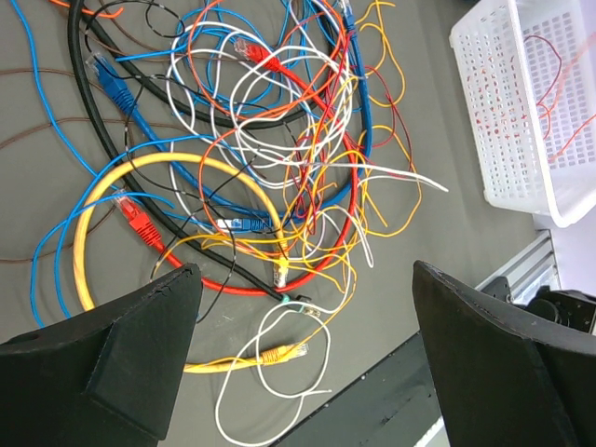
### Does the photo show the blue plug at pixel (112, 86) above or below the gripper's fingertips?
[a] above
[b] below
[a] above

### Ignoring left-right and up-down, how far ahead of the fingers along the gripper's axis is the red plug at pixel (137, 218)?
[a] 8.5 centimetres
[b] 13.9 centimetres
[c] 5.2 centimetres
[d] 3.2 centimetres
[a] 8.5 centimetres

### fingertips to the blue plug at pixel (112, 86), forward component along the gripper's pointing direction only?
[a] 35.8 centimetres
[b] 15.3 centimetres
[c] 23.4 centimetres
[b] 15.3 centimetres

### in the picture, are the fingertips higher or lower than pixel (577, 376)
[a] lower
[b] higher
[b] higher

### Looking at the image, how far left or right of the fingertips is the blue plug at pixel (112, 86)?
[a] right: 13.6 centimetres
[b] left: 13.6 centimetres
[b] left: 13.6 centimetres

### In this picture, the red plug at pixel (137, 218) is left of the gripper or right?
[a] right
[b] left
[b] left

